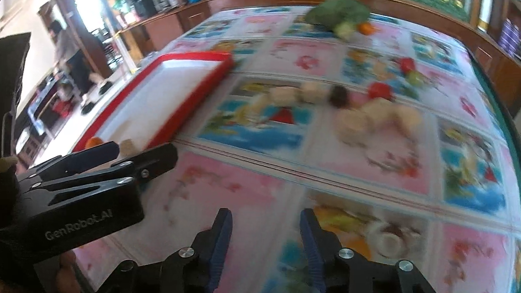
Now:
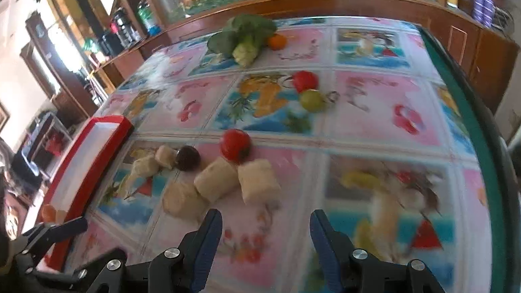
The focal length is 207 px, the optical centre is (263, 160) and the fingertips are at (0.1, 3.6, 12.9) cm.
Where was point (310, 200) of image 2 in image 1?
[433, 140]
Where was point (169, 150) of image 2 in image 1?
[318, 86]
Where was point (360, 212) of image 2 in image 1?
[459, 152]
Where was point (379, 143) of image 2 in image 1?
[458, 117]
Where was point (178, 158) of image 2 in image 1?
[330, 93]
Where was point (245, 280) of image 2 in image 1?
[411, 189]
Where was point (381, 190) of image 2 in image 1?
[465, 143]
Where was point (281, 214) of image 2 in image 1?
[420, 145]
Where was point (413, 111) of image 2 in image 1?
[470, 103]
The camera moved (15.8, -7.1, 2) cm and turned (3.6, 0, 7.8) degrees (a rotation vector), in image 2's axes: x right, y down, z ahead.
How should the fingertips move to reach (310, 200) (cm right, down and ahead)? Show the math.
In image 1: (433, 140)
Lens distortion: too large to triangulate
Estimated depth ≈ 16.3 cm
Right of the camera ≈ 3.8 cm
Down from the camera ≈ 3.3 cm
From the fingertips = (right, down, depth) − fingertips = (3.8, 3.3, 16.3) − (0.1, 3.6, 12.9) = (3.7, -0.3, 3.4) cm
Is that point where the fingertips would close? no
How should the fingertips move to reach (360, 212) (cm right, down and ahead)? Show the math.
In image 1: (459, 152)
Lens distortion: too large to triangulate
Estimated depth ≈ 14.5 cm
Right of the camera ≈ 7.5 cm
Down from the camera ≈ 4.1 cm
From the fingertips = (right, down, depth) − fingertips = (7.5, 4.1, 14.5) − (0.1, 3.6, 12.9) = (7.4, 0.5, 1.6) cm
Is that point where the fingertips would close? no
